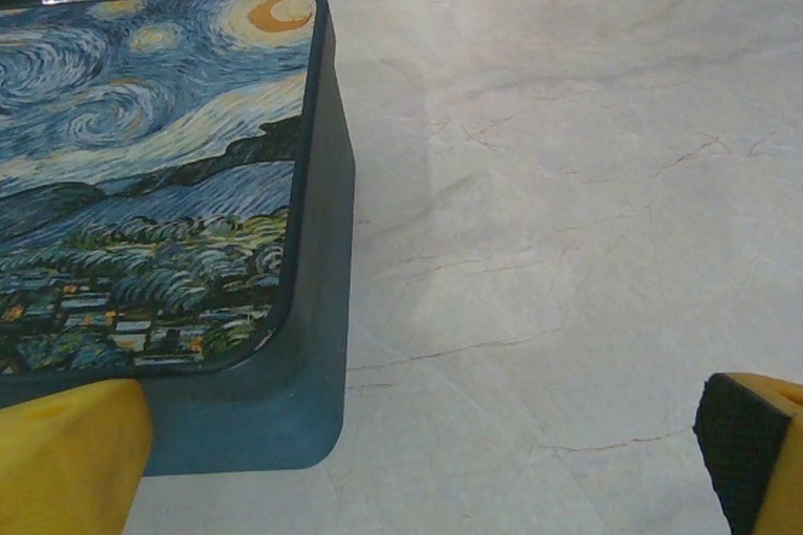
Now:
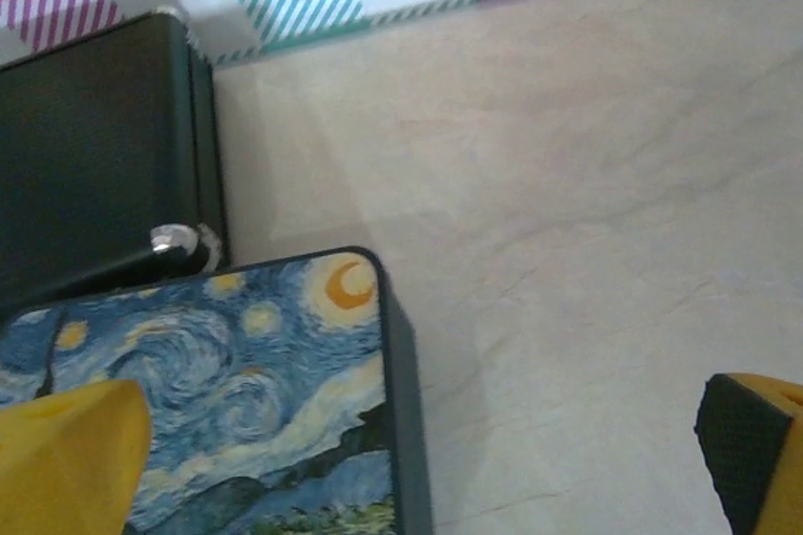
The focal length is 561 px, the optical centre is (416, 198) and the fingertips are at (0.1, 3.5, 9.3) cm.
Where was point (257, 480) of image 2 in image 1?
[93, 187]
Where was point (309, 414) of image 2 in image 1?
[191, 123]
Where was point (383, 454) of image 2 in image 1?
[285, 165]
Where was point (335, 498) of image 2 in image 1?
[202, 208]
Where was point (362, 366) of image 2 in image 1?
[277, 81]
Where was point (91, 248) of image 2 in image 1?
out of view
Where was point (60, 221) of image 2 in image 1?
out of view
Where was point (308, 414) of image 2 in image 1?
[189, 123]
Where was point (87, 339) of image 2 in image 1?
out of view
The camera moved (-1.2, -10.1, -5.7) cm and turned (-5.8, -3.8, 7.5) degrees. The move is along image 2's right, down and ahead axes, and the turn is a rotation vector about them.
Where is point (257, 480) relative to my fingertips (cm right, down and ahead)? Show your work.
Same point in image 1: (93, 187)
Lens distortion: small
Without the rotation = (93, 187) rotated by (5.8, 3.8, -7.5) degrees = (137, 170)
Disparity in y = 170 - 480 = -310 px
Pixels from centre = 170 - 198 = -28 px
Depth = (focal length * move down - pixels from centre * move ahead) / disparity = (561 * (-10.1) - (-28) * (-5.7)) / (-310) = (-5666.1 - 159.6) / (-310) = -5825.7 / (-310) = 18.8 cm
Right of the camera: about -5.4 cm
Down from the camera: about 9.6 cm
Offset = (right, down, depth) - fingertips = (-5.4, 9.6, 18.8) - (0.1, 3.5, 9.3) = (-5.5, 6.1, 9.5) cm
Between the fingers? no
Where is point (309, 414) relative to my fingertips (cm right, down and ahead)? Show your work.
Same point in image 1: (191, 123)
Lens distortion: small
Without the rotation = (191, 123) rotated by (5.8, 3.8, -7.5) degrees = (218, 95)
Disparity in y = 95 - 414 = -319 px
Pixels from centre = 95 - 198 = -103 px
Depth = (focal length * move down - pixels from centre * move ahead) / disparity = (561 * (-10.1) - (-103) * (-5.7)) / (-319) = (-5666.1 - 587.1) / (-319) = -6253.2 / (-319) = 19.6 cm
Right of the camera = (x - centre x) * depth / focal length = (309 - 416) * 19.6 / 561 = -3.7 cm
Down from the camera = (y - centre y) * depth / focal length = (414 - 198) * 19.6 / 561 = 7.5 cm
Offset = (right, down, depth) - fingertips = (-3.7, 7.5, 19.6) - (0.1, 3.5, 9.3) = (-3.8, 4.0, 10.3) cm
Between the fingers? no
